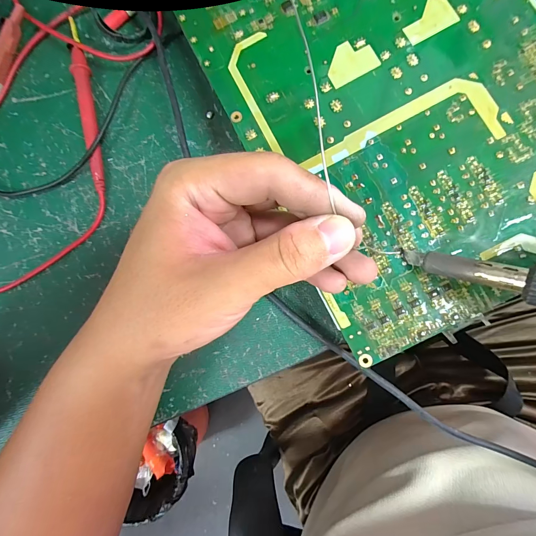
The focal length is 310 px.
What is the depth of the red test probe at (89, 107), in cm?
25.2
